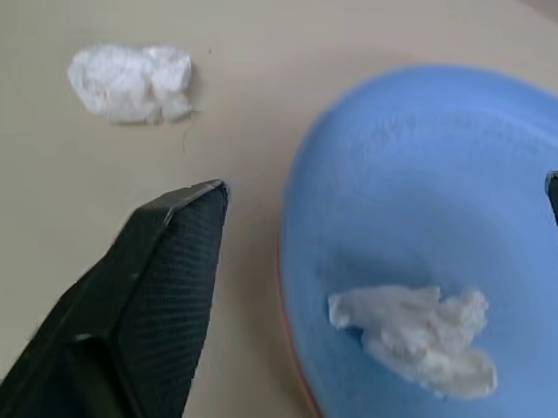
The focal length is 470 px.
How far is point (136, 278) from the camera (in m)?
0.06
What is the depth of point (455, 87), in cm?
20.9
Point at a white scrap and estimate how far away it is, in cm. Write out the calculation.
Location: (422, 333)
Edges: (411, 381), (413, 288)
Size in pixels = sqrt((413 - 411)^2 + (381 - 288)^2) = 93 px
True size ≈ 2.9 cm
Depth = focal length * true size / size in pixels = 470 * 2.9 / 93 = 14.7 cm
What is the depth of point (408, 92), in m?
0.20
